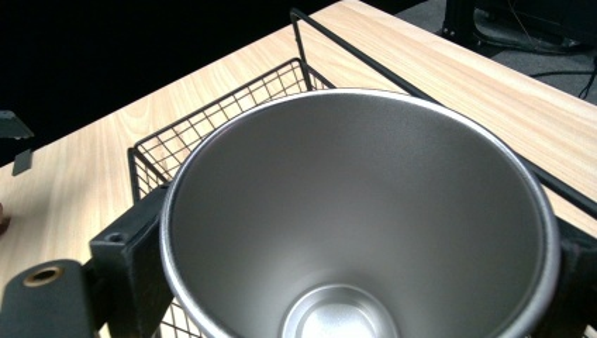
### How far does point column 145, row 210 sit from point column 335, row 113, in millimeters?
55 mm

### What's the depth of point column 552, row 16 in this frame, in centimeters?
117.5 cm

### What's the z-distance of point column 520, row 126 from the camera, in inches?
9.5 in

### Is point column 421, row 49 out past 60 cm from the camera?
nope

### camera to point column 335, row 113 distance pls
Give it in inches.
3.5 in

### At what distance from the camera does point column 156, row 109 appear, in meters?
0.401 m

